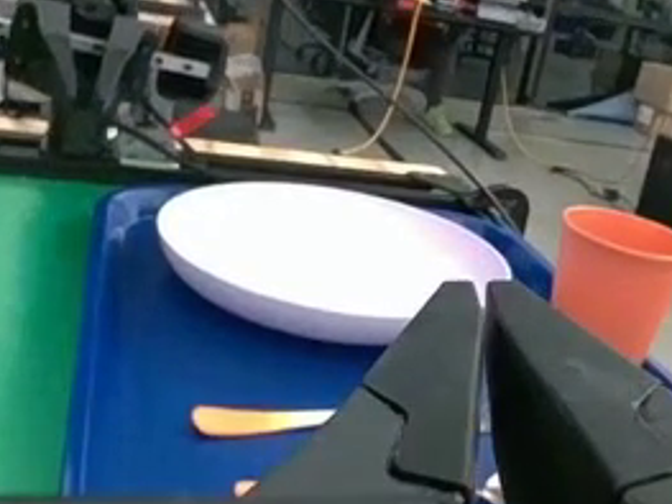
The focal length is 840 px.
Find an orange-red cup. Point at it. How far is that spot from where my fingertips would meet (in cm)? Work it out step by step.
Where the fingertips would meet: at (503, 326), depth ≈ 10.9 cm
Orange-red cup: at (624, 254), depth ≈ 47.1 cm
Forward = object depth - fingertip depth = 47.1 - 10.9 = 36.2 cm
Right of the fingertips ≈ 10.3 cm
Down from the fingertips ≈ 2.1 cm
Total distance = sqrt(forward^2 + right^2 + down^2) = sqrt(36.2^2 + 10.3^2 + 2.1^2) = 37.7 cm
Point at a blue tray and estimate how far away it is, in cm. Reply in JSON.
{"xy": [172, 356], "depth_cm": 45.7}
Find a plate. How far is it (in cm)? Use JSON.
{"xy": [325, 262], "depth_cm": 62.1}
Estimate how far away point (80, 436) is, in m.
0.36
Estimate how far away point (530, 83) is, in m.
5.11
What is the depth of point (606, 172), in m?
4.17
